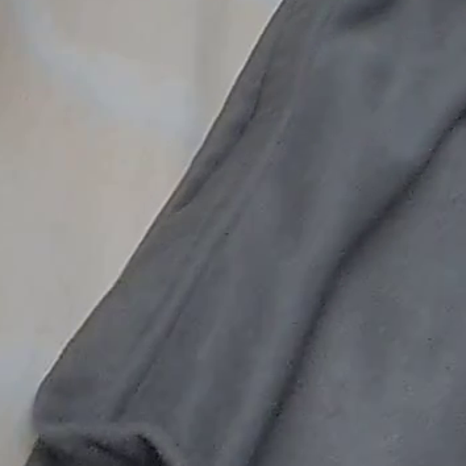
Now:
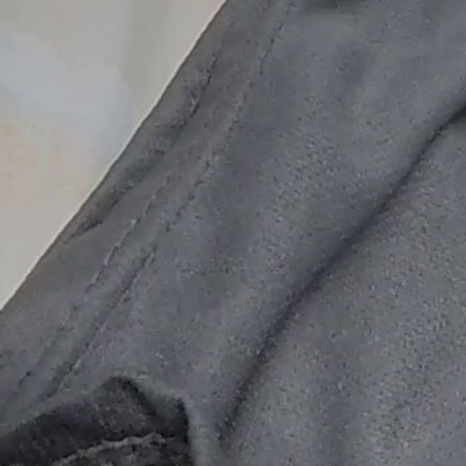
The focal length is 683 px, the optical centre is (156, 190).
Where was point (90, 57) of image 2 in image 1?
[166, 73]
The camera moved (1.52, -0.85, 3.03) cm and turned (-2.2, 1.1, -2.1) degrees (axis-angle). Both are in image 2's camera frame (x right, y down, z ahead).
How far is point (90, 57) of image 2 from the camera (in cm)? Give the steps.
Same point in image 1: (166, 73)
Lens distortion: small
Corrected for the turn = (166, 73) rotated by (2.2, -1.1, 2.1) degrees = (158, 46)
Parallax in x = 158 − 90 = 68 px
Pixels from centre = 158 − 156 = 2 px
Depth = (focal length × move right − pixels from centre × move ahead) / parallax = (683 × 1.52 − 2 × 3.03) / 68 = (1038.16 − 6.06) / 68 = 1032.1 / 68 = 15.2 cm
